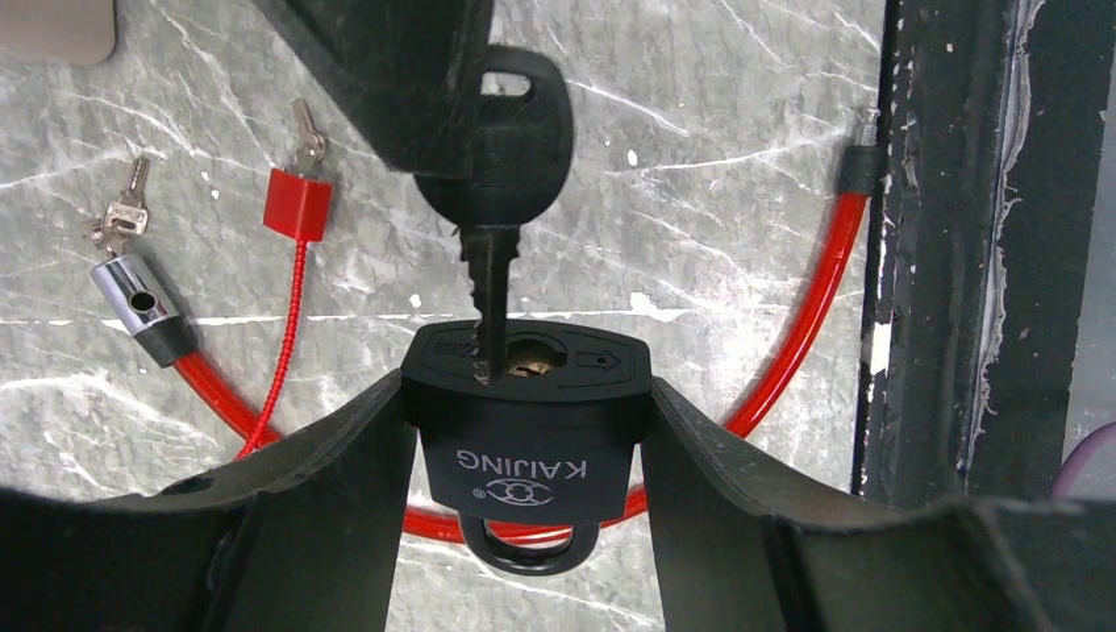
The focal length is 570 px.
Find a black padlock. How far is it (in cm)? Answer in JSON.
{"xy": [532, 437], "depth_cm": 12.5}
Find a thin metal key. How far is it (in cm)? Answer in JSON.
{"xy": [125, 216], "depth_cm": 30.3}
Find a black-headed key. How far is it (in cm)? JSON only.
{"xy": [490, 203], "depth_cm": 9.3}
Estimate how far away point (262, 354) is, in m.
0.32
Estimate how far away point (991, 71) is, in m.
0.30
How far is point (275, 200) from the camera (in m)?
0.29
